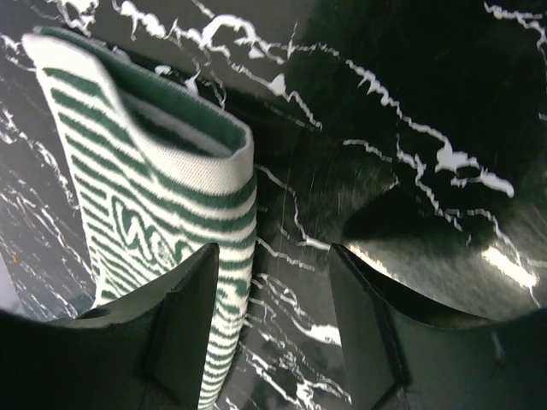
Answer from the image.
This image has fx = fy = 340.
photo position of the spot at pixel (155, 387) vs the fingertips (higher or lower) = lower
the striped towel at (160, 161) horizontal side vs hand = left
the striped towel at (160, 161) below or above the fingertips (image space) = above
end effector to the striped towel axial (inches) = 1.0
